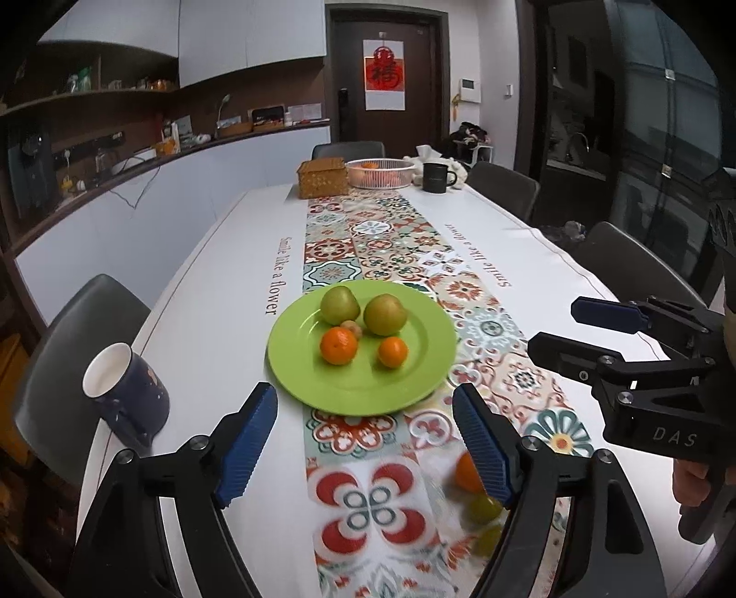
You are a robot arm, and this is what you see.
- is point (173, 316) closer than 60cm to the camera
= Yes.
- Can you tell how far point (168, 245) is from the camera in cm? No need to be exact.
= 112
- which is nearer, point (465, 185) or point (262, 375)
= point (262, 375)
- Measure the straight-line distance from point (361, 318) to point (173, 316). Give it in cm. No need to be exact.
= 32
